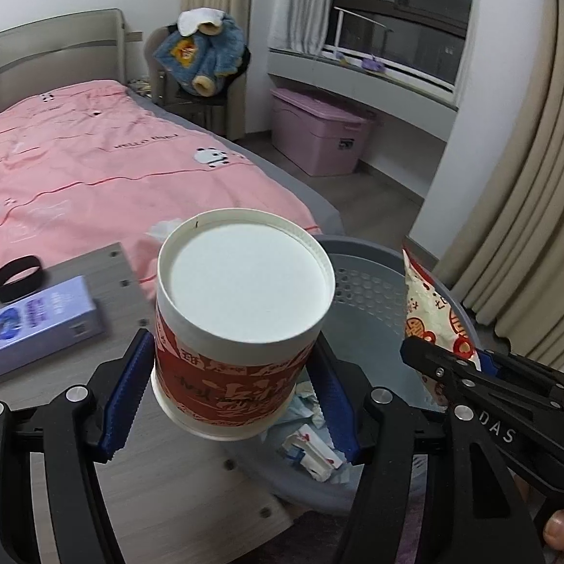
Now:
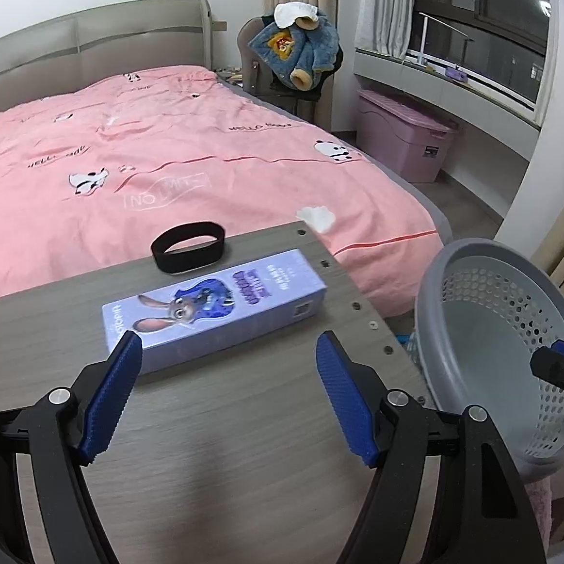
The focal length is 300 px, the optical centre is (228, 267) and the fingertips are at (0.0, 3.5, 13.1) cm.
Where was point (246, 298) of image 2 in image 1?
[29, 322]
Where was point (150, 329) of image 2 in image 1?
out of view
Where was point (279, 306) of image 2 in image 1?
[51, 328]
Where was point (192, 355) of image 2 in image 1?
[3, 369]
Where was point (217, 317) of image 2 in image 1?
[8, 339]
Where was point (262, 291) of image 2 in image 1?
[43, 316]
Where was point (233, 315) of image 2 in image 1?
[18, 337]
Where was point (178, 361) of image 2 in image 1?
out of view
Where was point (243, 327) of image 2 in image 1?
[30, 346]
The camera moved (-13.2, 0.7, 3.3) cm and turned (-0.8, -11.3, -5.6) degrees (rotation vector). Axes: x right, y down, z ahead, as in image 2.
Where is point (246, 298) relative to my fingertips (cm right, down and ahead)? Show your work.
Match in image 1: (29, 322)
Lens distortion: too large to triangulate
Depth ≈ 19.4 cm
Right of the camera = (x - centre x) × depth / focal length = (246 - 228) × 19.4 / 300 = 1.2 cm
Down from the camera = (y - centre y) × depth / focal length = (298 - 267) × 19.4 / 300 = 2.0 cm
From the fingertips = (right, down, depth) - fingertips = (1.2, 2.0, 19.4) - (0.0, 3.5, 13.1) = (1.2, -1.5, 6.3) cm
If I closed now, would that point be between the fingertips? no
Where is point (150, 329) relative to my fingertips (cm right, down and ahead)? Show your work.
Match in image 1: out of view, so can't triangulate
Depth ≈ 17.7 cm
Right of the camera ≈ -4.8 cm
Down from the camera ≈ 3.8 cm
From the fingertips = (right, down, depth) - fingertips = (-4.8, 3.8, 17.7) - (0.0, 3.5, 13.1) = (-4.8, 0.3, 4.6) cm
If I closed now, would that point be between the fingertips? no
